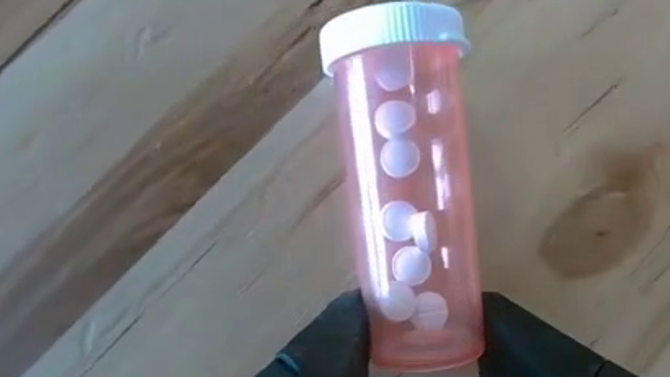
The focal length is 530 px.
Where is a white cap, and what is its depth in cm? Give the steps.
Position in the image: (394, 36)
Opposite edges: (320, 44), (463, 23)
Size in the image = √((463 - 320)² + (44 - 23)²) = 145 px
Actual size ≈ 2.6 cm
Depth = focal length · actual size / size in the image = 530 · 2.6 / 145 = 9.5 cm
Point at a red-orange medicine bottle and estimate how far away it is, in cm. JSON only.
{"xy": [410, 173], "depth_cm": 9.2}
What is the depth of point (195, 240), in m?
0.11
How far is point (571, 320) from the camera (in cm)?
11.6
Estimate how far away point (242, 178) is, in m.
0.11
